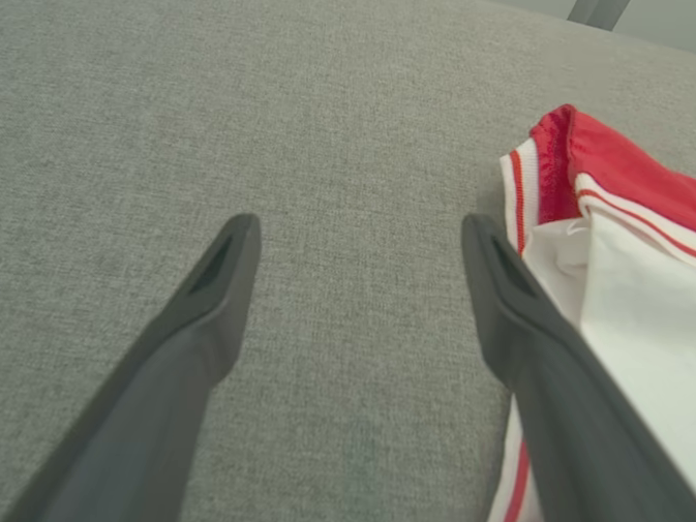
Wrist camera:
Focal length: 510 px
Distance of the spot at pixel 4,32 from the lens? Use centimeters.
Answer:
22.7
The spot at pixel 77,289 farther than the spot at pixel 148,431 by? Use centimeters.
Answer:
8.8
Which lies at a shorter distance from the camera: the spot at pixel 300,254 or the spot at pixel 102,345?
Answer:
spot at pixel 102,345
